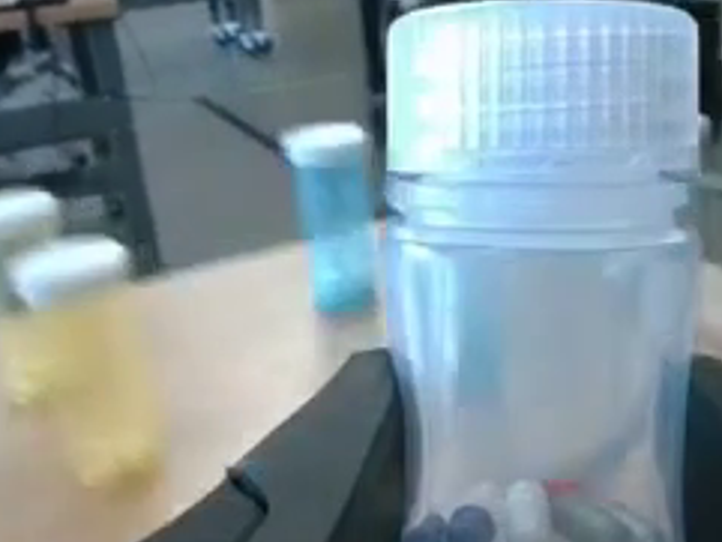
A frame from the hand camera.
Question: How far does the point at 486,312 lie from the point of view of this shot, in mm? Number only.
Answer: 94

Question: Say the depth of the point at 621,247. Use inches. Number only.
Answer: 3.6

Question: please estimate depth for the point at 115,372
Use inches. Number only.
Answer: 10.3

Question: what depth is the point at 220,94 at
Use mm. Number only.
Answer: 4860

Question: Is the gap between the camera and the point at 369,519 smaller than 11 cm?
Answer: Yes.

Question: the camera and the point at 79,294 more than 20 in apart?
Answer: No.

